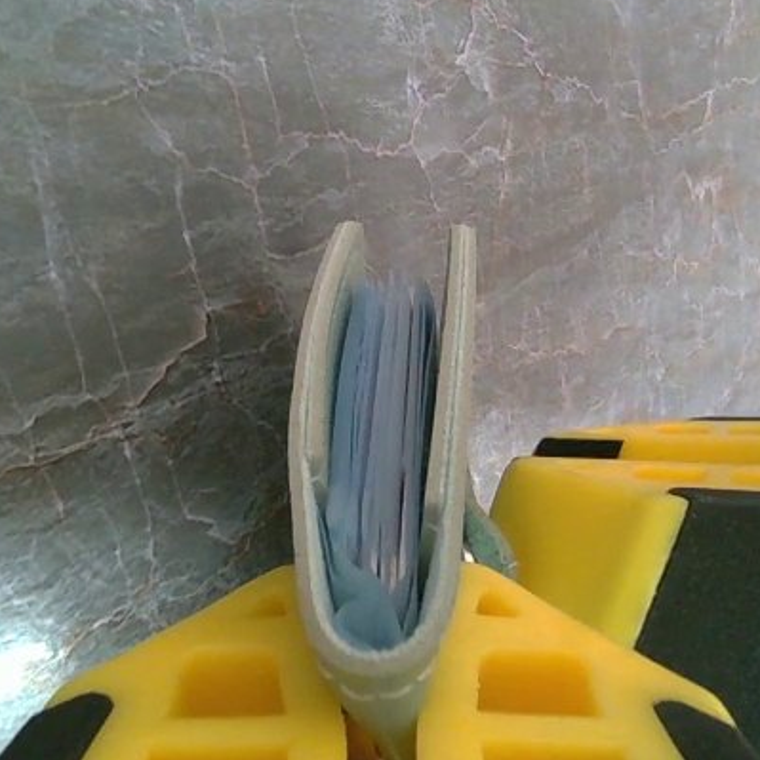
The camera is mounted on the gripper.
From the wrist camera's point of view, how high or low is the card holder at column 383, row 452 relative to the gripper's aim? The up/down move of the end effector in its own frame that lines it up with the card holder at column 383, row 452 is 0.025 m up.
